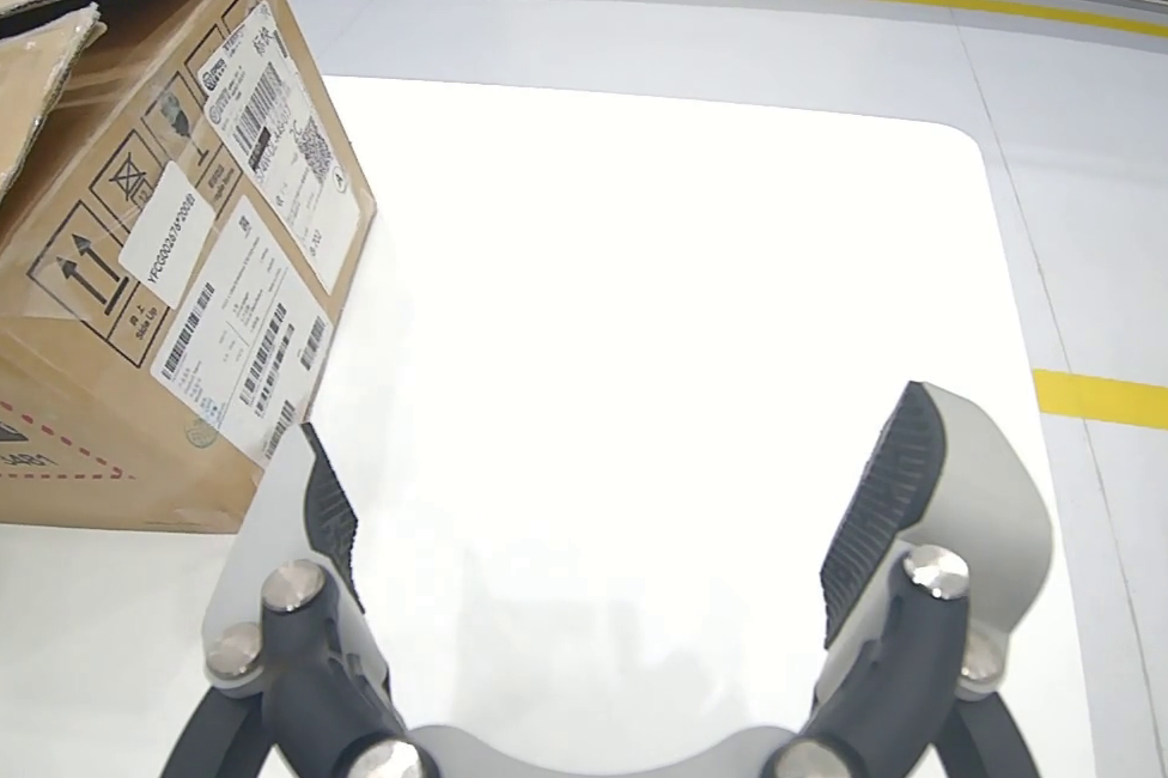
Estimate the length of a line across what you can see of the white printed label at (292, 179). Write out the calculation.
Real size ≈ 13.3 cm
Endpoints: (228, 37), (337, 277)
Size in pixels = sqrt((337 - 228)^2 + (277 - 37)^2) = 264 px
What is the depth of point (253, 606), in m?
0.081
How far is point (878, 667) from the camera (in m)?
0.067
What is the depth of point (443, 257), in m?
0.371
